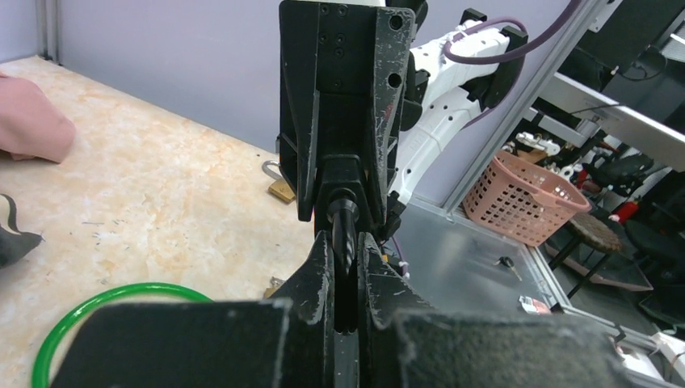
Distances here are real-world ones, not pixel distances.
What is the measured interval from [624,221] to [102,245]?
4.847 meters

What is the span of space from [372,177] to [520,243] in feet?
3.019

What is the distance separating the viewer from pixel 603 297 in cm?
266.1

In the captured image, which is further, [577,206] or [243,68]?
[577,206]

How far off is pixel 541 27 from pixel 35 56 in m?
1.089

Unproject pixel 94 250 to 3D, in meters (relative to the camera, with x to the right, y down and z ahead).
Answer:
(-0.325, 0.072, 0.442)

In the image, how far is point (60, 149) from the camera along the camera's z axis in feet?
1.714

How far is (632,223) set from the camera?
3.359 meters

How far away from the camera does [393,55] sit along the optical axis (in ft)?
0.632

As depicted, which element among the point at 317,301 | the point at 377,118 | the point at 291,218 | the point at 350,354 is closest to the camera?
the point at 317,301

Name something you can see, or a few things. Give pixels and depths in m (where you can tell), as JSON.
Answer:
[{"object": "brass padlock", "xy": [279, 189]}, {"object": "key", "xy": [506, 262], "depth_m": 0.827}]

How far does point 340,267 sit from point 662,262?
394.9 cm

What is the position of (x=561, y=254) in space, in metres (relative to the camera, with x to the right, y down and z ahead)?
(1.220, 0.345, 1.985)

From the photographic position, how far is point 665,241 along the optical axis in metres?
3.198

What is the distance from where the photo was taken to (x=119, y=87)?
83.5 cm

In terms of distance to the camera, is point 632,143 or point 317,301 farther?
point 632,143

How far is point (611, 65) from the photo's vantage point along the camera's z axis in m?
0.790

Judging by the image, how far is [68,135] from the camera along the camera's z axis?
535 millimetres
